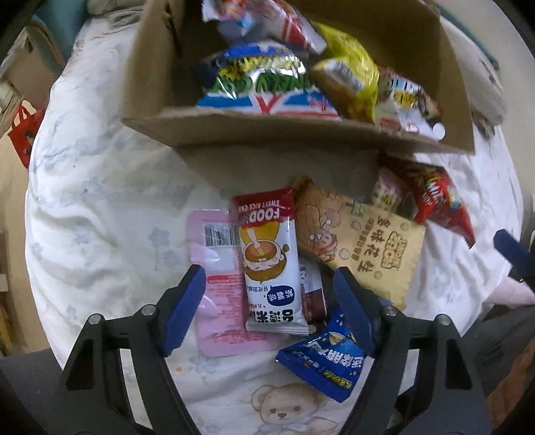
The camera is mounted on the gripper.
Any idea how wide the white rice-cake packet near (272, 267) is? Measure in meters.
0.035 m
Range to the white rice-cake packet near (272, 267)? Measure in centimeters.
12.5 cm
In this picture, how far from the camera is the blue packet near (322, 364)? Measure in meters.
0.116 m
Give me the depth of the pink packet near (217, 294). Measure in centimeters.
13.3 cm
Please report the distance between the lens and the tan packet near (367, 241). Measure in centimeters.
12.4 cm
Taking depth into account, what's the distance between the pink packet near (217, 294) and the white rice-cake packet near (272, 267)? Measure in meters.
0.044 m
